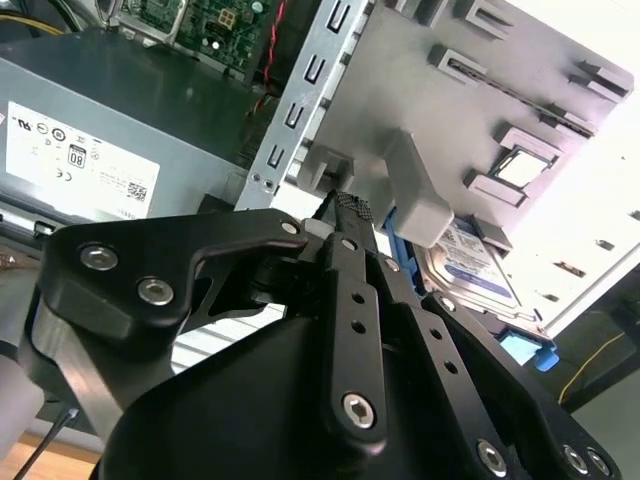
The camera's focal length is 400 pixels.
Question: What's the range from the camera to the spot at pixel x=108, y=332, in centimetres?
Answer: About 6.7 centimetres.

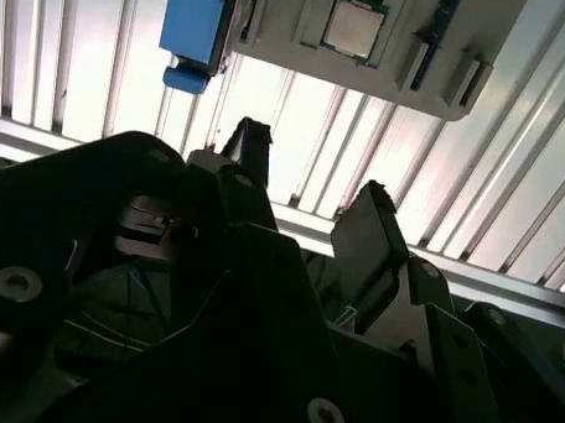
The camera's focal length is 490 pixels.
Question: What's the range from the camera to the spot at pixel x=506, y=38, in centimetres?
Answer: About 33.0 centimetres.

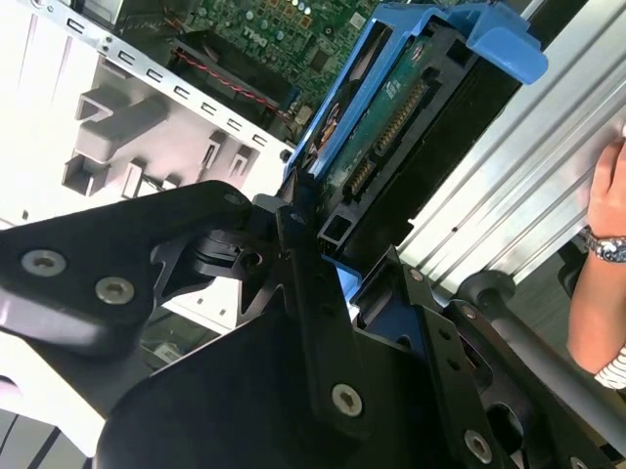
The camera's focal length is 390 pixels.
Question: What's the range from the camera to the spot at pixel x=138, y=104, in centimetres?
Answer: About 43.6 centimetres.

